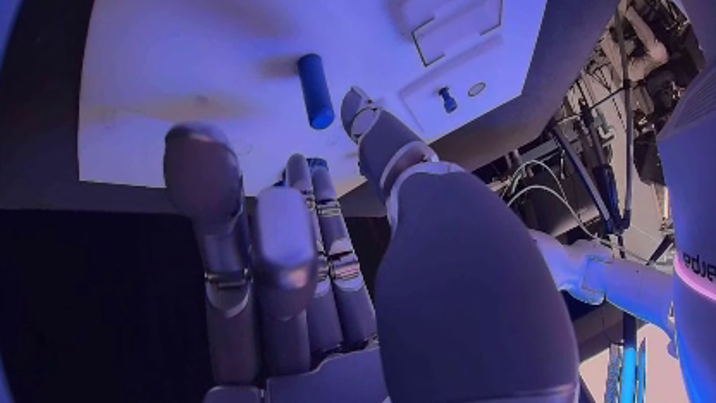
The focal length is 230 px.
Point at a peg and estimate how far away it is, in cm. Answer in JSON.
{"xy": [314, 90], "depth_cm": 12.7}
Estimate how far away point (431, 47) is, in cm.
14.9
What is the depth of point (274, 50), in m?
0.122
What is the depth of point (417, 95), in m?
0.228
